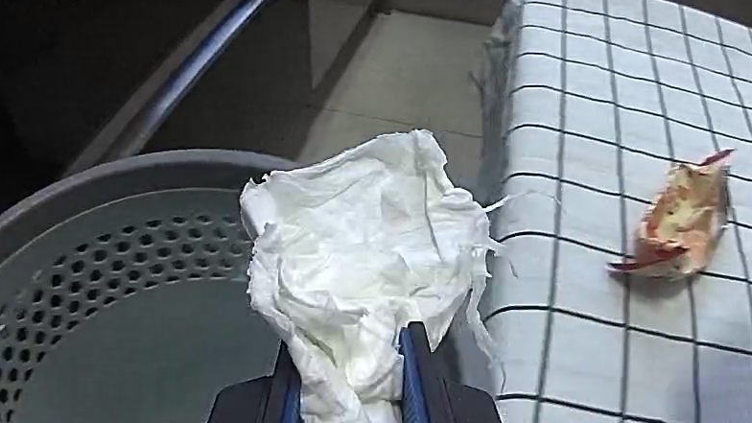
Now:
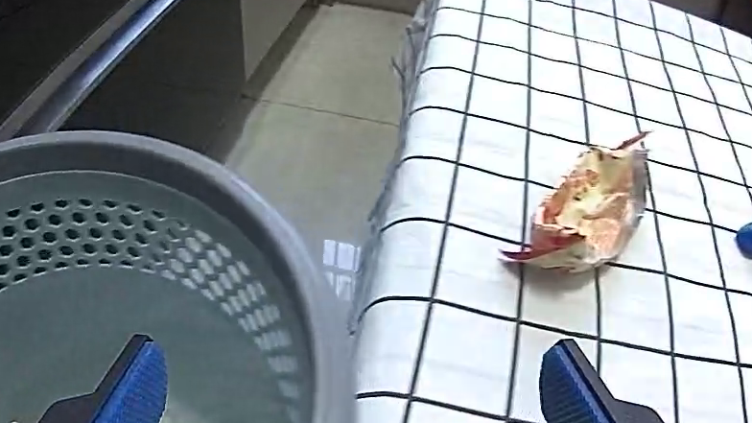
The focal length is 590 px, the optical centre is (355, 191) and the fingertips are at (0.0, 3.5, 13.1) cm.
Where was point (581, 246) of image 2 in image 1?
[682, 257]
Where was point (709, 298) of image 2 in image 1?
out of view
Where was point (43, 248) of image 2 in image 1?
[156, 263]
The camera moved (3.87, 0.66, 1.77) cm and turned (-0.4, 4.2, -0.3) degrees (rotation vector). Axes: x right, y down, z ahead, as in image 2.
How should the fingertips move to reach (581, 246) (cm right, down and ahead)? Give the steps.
Same point in image 1: (682, 257)
Lens distortion: too large to triangulate
Estimated depth ≈ 23.9 cm
Right of the camera ≈ 9.7 cm
Down from the camera ≈ 2.3 cm
From the fingertips = (right, down, depth) - fingertips = (9.7, 2.3, 23.9) - (0.0, 3.5, 13.1) = (9.7, -1.2, 10.8) cm
Between the fingers? no
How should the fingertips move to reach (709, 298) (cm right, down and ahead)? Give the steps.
Same point in image 1: out of view, so can't triangulate
Estimated depth ≈ 25.9 cm
Right of the camera ≈ 18.1 cm
Down from the camera ≈ 5.5 cm
From the fingertips = (right, down, depth) - fingertips = (18.1, 5.5, 25.9) - (0.0, 3.5, 13.1) = (18.1, 2.0, 12.8) cm
Between the fingers? no
